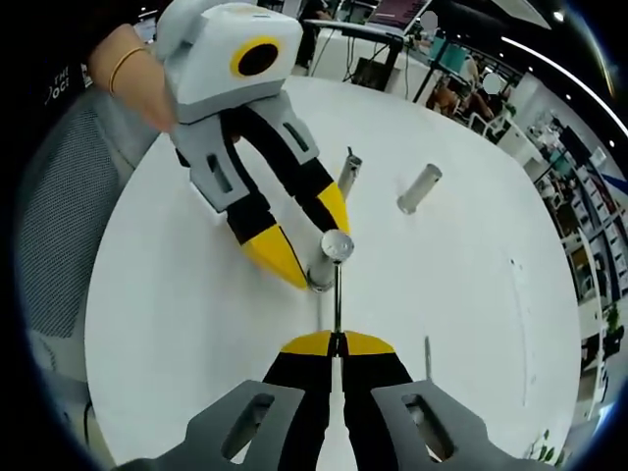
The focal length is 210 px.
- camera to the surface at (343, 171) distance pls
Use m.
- 0.170m
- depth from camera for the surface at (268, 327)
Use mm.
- 145mm
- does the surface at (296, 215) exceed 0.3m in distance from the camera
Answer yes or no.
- no
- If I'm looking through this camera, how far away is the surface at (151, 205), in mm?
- 166mm
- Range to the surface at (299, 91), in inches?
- 13.4in
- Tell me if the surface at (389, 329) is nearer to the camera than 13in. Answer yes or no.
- yes
